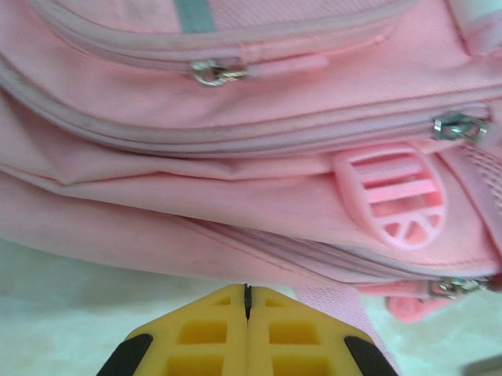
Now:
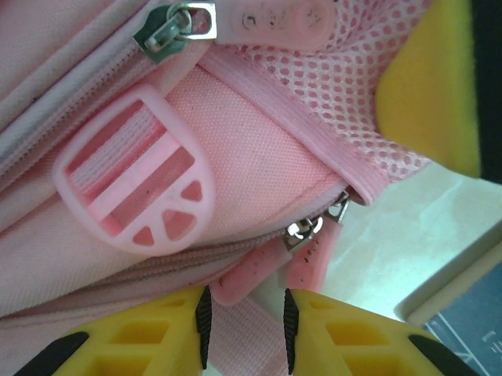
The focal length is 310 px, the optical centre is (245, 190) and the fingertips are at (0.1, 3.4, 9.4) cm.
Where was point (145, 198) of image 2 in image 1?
[399, 207]
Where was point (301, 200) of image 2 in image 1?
[469, 264]
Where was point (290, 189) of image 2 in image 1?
[467, 253]
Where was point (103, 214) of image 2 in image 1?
[373, 200]
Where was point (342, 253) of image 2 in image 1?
[441, 309]
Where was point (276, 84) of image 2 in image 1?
[484, 185]
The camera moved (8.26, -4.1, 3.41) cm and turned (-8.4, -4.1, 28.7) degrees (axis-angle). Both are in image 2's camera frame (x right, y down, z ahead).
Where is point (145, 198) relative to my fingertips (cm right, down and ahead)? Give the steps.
Match in image 1: (399, 207)
Lens distortion: small
With the camera's turn undone = (399, 207) rotated by (8.4, 4.1, -28.7) degrees = (407, 77)
Parallax in x = 407 − 145 = 262 px
Pixels from centre = 407 − 245 = 162 px
Depth = (focal length × move right − pixels from centre × move ahead) ÷ parallax = (310 × 8.26 − 162 × 3.41) ÷ 262 = (2560.6 − 552.42) ÷ 262 = 2008.18 ÷ 262 = 7.7 cm
Right of the camera = (x − centre x) × depth ÷ focal length = (145 − 245) × 7.7 ÷ 310 = -2.5 cm
Down from the camera = (y − centre y) × depth ÷ focal length = (198 − 190) × 7.7 ÷ 310 = 0.2 cm
From the fingertips = (right, down, depth) − fingertips = (-2.5, 0.2, 7.7) − (0.1, 3.4, 9.4) = (-2.6, -3.2, -1.7) cm
Would closing now pinch that exact spot? no
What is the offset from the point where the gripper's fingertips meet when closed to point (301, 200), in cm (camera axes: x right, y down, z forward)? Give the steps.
Match in image 1: (469, 264)
Lens distortion: small
With the camera's turn undone = (469, 264) rotated by (8.4, 4.1, -28.7) degrees = (502, 94)
Parallax in x = 502 − 301 = 201 px
Pixels from centre = 502 − 245 = 257 px
Depth = (focal length × move right − pixels from centre × move ahead) ÷ parallax = (310 × 8.26 − 257 × 3.41) ÷ 201 = (2560.6 − 876.37) ÷ 201 = 1684.23 ÷ 201 = 8.4 cm
Right of the camera = (x − centre x) × depth ÷ focal length = (301 − 245) × 8.4 ÷ 310 = 1.5 cm
Down from the camera = (y − centre y) × depth ÷ focal length = (200 − 190) × 8.4 ÷ 310 = 0.3 cm
From the fingertips = (right, down, depth) − fingertips = (1.5, 0.3, 8.4) − (0.1, 3.4, 9.4) = (1.4, -3.1, -1.0) cm
Would closing now pinch that exact spot? no
